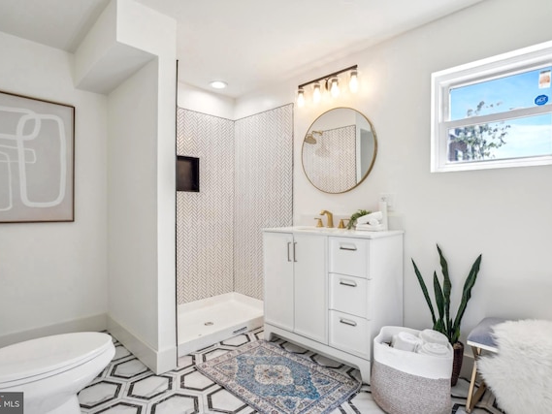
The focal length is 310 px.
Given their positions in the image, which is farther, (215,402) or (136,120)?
(136,120)

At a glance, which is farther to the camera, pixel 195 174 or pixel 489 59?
pixel 195 174

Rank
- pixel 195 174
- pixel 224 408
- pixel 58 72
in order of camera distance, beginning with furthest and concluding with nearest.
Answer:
pixel 195 174, pixel 58 72, pixel 224 408

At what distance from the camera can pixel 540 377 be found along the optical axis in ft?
4.25

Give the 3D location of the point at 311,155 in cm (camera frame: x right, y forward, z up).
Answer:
(32, 277, 46)

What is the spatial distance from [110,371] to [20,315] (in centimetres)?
93

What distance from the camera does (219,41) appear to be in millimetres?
2324

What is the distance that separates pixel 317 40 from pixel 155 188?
5.31 ft

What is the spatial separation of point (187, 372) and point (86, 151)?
200cm

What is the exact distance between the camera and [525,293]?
176 centimetres

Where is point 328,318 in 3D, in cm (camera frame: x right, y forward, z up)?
(35, 208, -75)

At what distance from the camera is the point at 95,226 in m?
2.69

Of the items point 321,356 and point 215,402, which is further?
point 321,356

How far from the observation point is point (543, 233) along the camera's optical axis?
171 centimetres

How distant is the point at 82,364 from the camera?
1.38 m

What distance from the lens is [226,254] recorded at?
11.4ft

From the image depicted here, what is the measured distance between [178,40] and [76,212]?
5.43 ft

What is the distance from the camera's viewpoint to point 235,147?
11.6 ft

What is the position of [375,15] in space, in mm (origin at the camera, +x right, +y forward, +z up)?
(653, 2039, 1255)

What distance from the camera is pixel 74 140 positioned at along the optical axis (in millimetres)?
2532

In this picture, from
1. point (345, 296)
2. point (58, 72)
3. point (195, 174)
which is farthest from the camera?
point (195, 174)

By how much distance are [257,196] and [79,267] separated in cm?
176

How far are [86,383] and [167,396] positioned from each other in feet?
1.63
